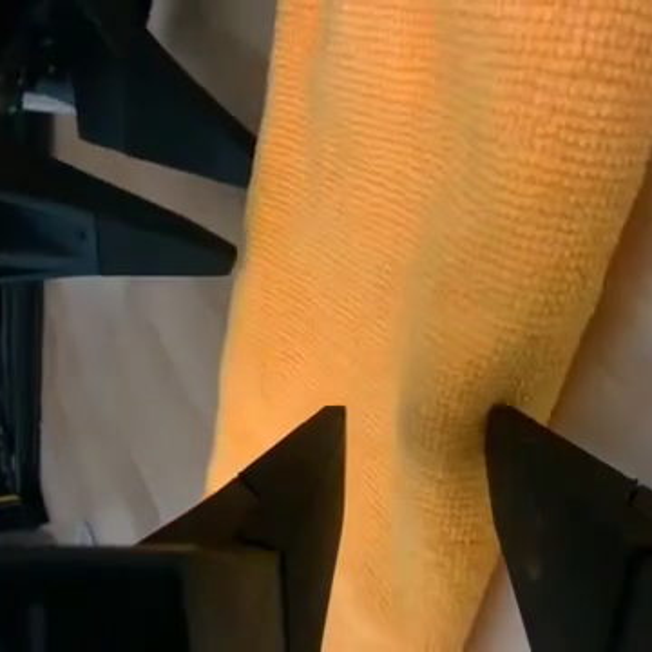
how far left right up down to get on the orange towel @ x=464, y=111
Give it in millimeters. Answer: 7 to the right, 57 up
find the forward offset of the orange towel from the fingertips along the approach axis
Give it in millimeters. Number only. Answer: 12
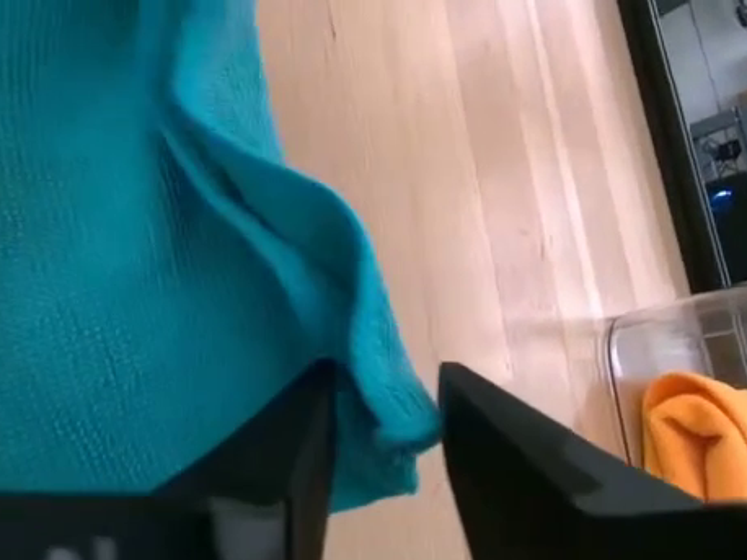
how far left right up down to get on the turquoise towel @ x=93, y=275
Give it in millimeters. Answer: 62 to the left, 21 up
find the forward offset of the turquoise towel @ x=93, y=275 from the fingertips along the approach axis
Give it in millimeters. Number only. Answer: 8
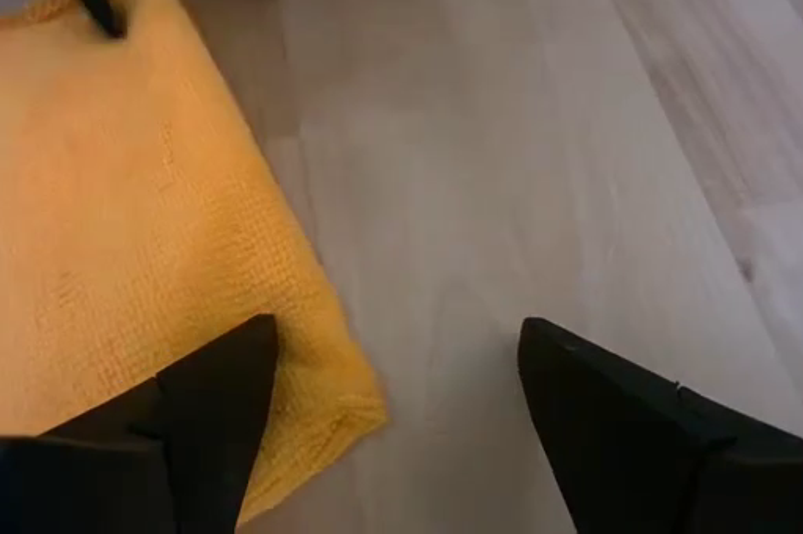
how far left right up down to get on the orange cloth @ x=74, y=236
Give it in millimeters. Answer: 78 to the left, 18 up
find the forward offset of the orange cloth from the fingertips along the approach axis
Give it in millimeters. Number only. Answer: 20
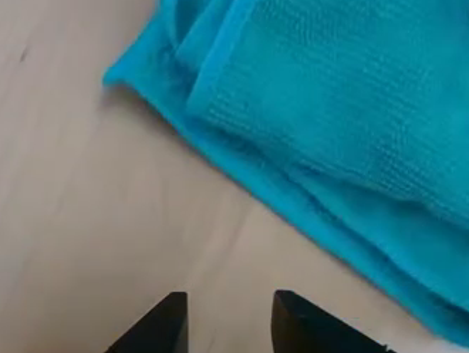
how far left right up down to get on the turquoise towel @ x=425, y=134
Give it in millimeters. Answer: 53 to the right, 39 up
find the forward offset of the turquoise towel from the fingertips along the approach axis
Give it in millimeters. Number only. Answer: 25
